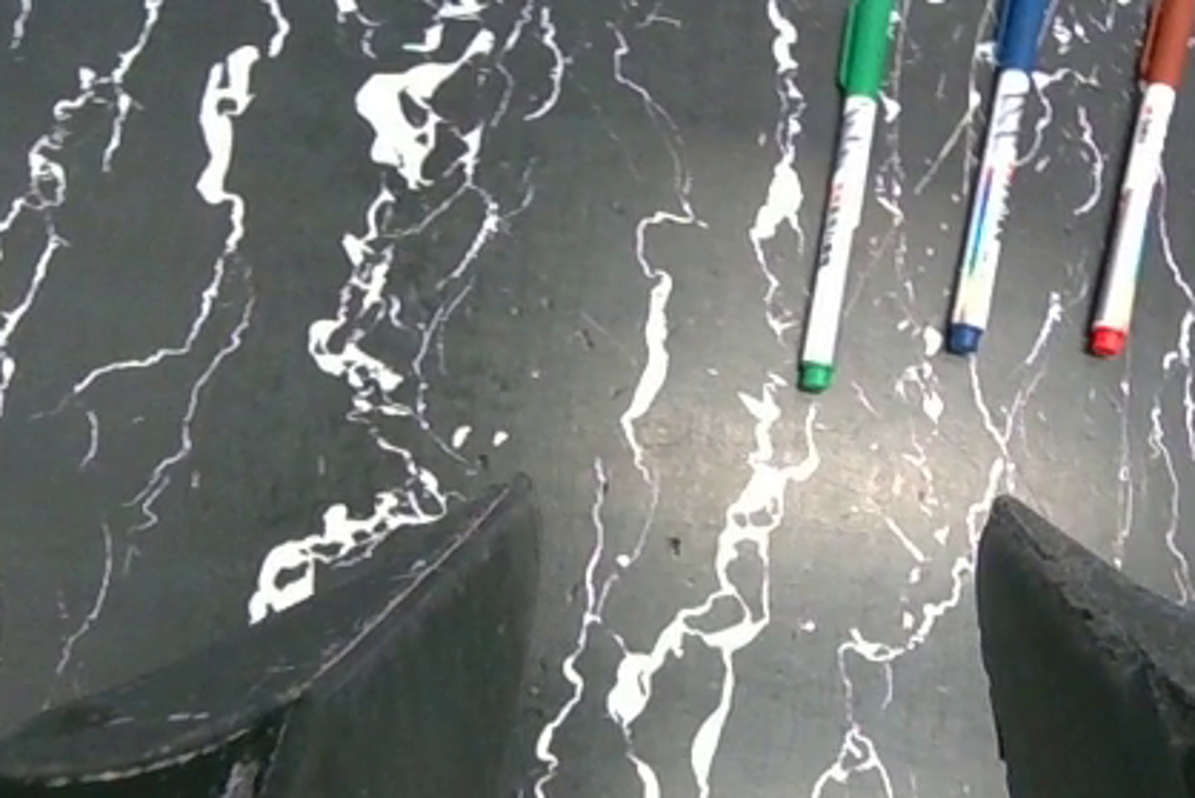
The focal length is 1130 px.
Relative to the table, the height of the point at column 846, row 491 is 0 centimetres.
